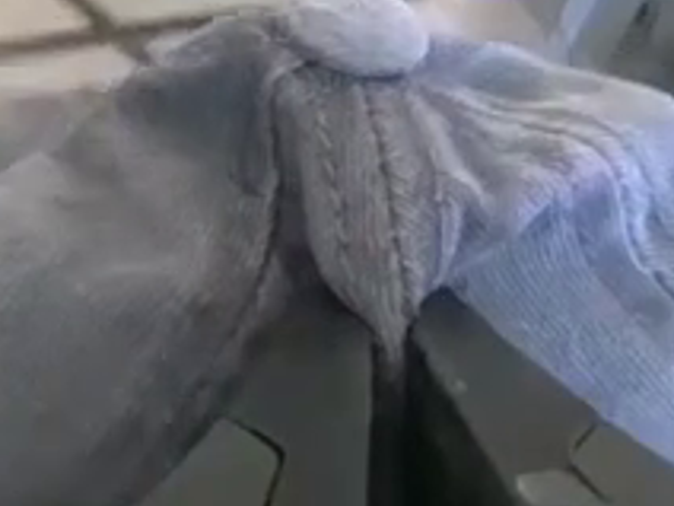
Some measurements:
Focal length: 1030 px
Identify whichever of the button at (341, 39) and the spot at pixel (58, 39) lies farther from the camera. the spot at pixel (58, 39)
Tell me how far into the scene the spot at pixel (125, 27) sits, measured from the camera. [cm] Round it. 247 centimetres
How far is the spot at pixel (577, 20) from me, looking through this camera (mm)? 3215 millimetres
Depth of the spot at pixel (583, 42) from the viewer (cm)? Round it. 326 centimetres
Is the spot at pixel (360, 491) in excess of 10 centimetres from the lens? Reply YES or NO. NO
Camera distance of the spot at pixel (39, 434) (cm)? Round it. 10 centimetres
